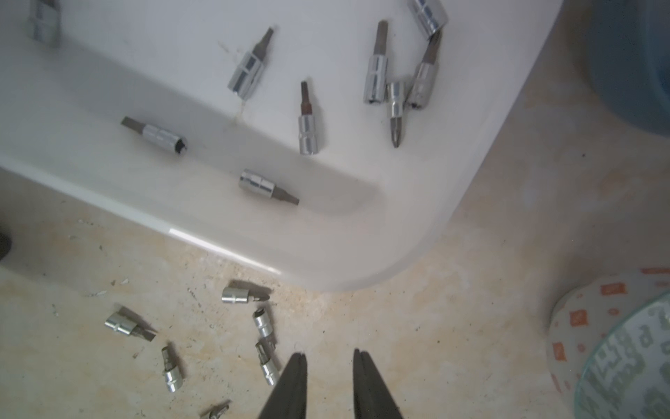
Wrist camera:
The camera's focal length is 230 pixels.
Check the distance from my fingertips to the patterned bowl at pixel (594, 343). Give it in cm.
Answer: Distance from the fingertips to the patterned bowl at pixel (594, 343): 14.4 centimetres.
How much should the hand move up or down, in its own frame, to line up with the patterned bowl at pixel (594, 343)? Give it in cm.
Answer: Shift 2.3 centimetres down.
